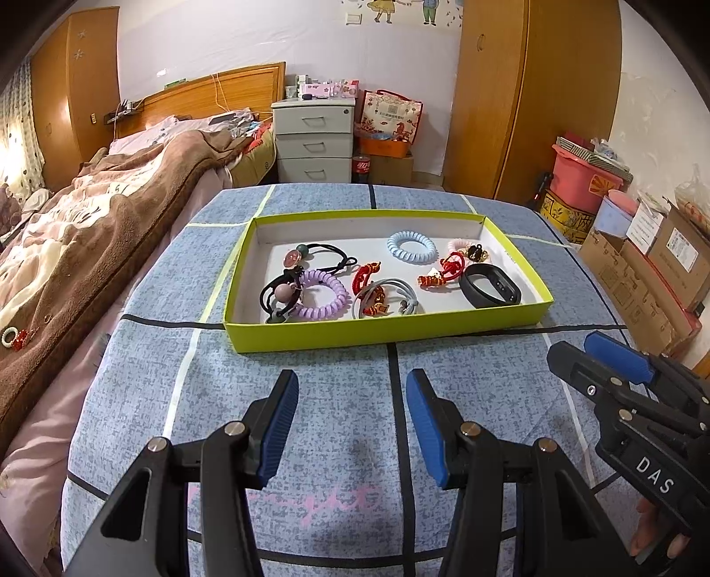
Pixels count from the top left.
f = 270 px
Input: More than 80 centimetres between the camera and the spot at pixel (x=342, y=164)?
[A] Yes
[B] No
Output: A
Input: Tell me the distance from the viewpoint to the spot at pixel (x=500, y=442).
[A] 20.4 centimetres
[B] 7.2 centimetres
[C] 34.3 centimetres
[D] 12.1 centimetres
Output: B
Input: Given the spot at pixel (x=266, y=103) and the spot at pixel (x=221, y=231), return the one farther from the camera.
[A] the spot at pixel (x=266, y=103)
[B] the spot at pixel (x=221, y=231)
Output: A
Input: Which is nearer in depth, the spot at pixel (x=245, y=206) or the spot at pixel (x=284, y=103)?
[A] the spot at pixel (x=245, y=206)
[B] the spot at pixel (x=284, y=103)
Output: A
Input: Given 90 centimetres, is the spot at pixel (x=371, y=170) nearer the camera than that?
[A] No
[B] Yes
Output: A
